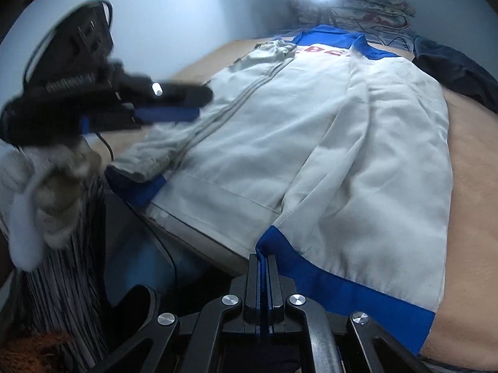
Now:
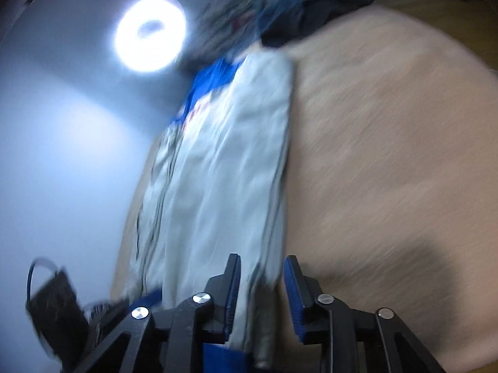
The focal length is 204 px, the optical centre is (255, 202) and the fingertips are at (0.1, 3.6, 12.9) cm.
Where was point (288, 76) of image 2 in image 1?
[446, 109]
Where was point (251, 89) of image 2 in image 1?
[416, 88]
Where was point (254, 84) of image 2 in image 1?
[418, 87]
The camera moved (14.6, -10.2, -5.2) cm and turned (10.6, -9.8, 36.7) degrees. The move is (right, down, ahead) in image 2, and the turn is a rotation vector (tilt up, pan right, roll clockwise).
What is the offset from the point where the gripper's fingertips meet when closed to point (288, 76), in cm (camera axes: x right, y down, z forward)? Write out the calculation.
In image 1: (446, 109)
Lens distortion: too large to triangulate
Depth ≈ 23.5 cm
Right of the camera ≈ 4.4 cm
Down from the camera ≈ -17.0 cm
From the fingertips = (right, down, depth) - fingertips = (4.4, -17.0, 23.5) - (0.1, 3.6, 12.9) = (4.3, -20.6, 10.6) cm
Would closing now pinch that exact spot? no
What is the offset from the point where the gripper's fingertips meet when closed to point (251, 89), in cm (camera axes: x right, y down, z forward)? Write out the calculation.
In image 1: (416, 88)
Lens distortion: too large to triangulate
Depth ≈ 27.0 cm
Right of the camera ≈ -0.7 cm
Down from the camera ≈ -16.8 cm
From the fingertips = (right, down, depth) - fingertips = (-0.7, -16.8, 27.0) - (0.1, 3.6, 12.9) = (-0.8, -20.4, 14.1) cm
Would closing now pinch that exact spot? no
